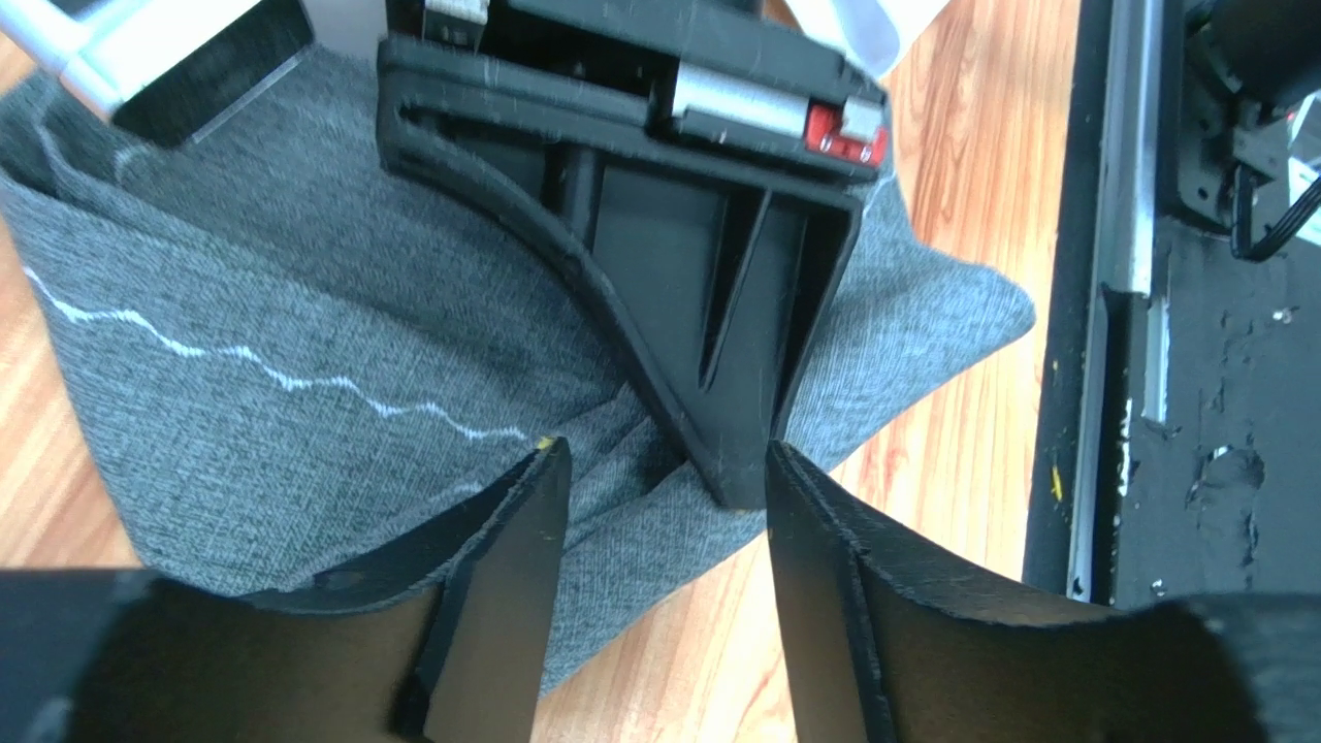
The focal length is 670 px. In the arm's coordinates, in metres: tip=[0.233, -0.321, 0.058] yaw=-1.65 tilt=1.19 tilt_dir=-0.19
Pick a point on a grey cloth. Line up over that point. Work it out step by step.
Grey cloth: at (327, 352)
Where the gripper would land: (625, 489)
Gap right in the picture ≈ -0.084 m
Gap up in the picture ≈ 0.033 m
Picture right, in the arm's axes = (cos(yaw), sin(yaw)) = (cos(-1.65), sin(-1.65)) = (-0.079, -0.997)
Picture up, in the arm's axes = (-sin(yaw), cos(yaw)) = (0.997, -0.079)
Move = gap right × picture right + gap up × picture up = -0.084 × (-0.079, -0.997) + 0.033 × (0.997, -0.079) = (0.040, 0.081) m
New position = tip + move = (0.233, -0.321) + (0.040, 0.081) = (0.273, -0.240) m
Length of the move = √(0.040² + 0.081²) = 0.090 m
Lined up already (within 0.02 m)? 0.090 ≥ 0.02, so no
